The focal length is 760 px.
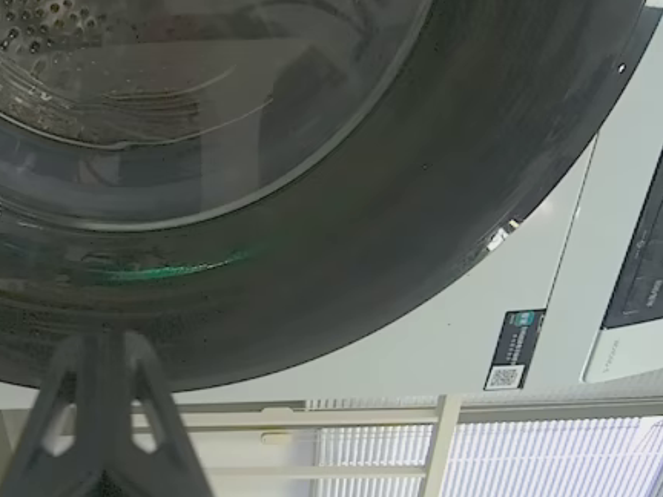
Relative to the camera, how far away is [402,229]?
41.3cm

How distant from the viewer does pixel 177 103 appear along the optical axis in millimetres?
414

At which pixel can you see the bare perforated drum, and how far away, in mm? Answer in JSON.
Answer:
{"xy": [39, 11], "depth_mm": 384}

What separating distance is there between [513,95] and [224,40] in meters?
0.143

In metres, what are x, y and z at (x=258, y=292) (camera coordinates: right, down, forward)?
(-0.039, 0.024, 0.418)

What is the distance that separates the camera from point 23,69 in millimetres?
391

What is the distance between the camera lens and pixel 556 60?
1.202ft

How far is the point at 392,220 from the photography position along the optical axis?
1.350ft

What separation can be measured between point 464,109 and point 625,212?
0.150 meters

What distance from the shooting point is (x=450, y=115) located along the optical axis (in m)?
0.393

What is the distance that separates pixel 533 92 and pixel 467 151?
0.039 metres

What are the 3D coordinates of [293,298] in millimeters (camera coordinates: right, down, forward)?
(-21, 27, 420)

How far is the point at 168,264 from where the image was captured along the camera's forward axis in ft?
1.341

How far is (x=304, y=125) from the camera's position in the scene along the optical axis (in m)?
0.418

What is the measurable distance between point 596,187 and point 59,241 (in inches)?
11.78
